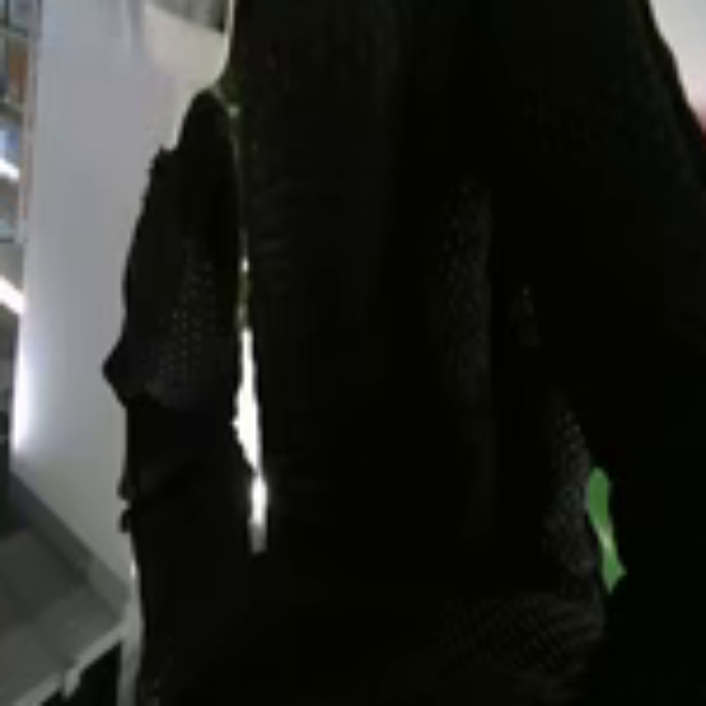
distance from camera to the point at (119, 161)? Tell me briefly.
Depth: 2.72 m.
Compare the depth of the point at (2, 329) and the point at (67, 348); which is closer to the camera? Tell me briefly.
It's the point at (67, 348).
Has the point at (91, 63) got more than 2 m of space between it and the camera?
Yep.
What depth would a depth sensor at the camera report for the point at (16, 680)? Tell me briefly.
Depth: 2.58 m.
